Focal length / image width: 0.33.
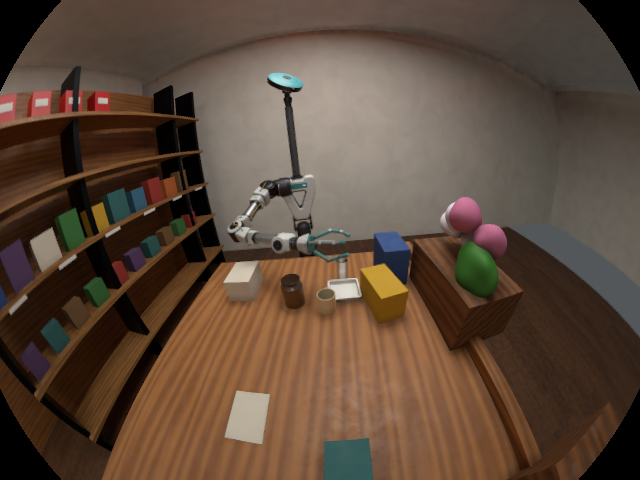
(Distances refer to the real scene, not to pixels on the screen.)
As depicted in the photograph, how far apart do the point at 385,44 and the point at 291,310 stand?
3.90m

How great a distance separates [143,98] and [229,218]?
2.50 m

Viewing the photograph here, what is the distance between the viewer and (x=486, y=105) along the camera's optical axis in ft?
8.33

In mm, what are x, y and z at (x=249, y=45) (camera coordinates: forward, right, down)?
(2281, -1143, -3152)

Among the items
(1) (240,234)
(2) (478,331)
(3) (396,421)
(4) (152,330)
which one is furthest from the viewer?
(4) (152,330)

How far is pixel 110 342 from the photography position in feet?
3.90

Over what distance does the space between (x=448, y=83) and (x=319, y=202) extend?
318.3cm

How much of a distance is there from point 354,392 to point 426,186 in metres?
3.53

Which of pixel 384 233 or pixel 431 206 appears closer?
pixel 384 233

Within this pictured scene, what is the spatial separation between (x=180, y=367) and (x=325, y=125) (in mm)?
3285

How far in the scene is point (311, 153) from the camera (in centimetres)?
310.3

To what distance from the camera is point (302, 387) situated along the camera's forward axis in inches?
22.30

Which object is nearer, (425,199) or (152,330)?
(152,330)

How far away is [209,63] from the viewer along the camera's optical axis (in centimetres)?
236.3

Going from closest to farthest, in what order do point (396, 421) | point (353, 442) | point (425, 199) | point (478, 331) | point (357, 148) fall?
point (353, 442), point (396, 421), point (478, 331), point (357, 148), point (425, 199)

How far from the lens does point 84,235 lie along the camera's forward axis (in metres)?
0.98

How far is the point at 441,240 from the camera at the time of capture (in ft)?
3.01

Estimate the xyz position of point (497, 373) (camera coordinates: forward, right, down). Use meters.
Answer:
(0.409, 0.564, 0.424)

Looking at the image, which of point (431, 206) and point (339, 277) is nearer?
point (339, 277)

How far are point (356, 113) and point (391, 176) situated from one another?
1.16 m

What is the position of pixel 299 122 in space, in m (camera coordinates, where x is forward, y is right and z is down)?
(2.896, -0.313, -1.793)

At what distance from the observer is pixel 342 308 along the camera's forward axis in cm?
90.3

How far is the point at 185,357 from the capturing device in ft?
2.16
